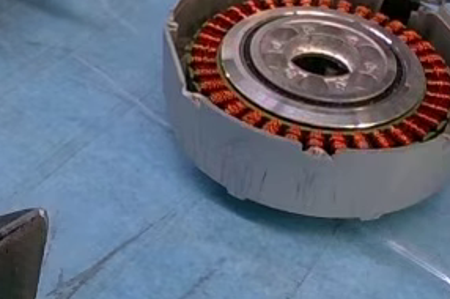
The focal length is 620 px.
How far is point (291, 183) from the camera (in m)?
0.161
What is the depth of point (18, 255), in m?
0.089
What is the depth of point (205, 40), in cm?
19.0
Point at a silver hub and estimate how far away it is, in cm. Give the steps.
Location: (323, 68)
Edge pixels: (224, 68), (420, 68)
Span in the image = 420 − 224 = 196 px
Actual span ≈ 5.8 cm
Distance from the camera = focal length × actual span / span in the image = 620 × 5.8 / 196 = 18.3 cm
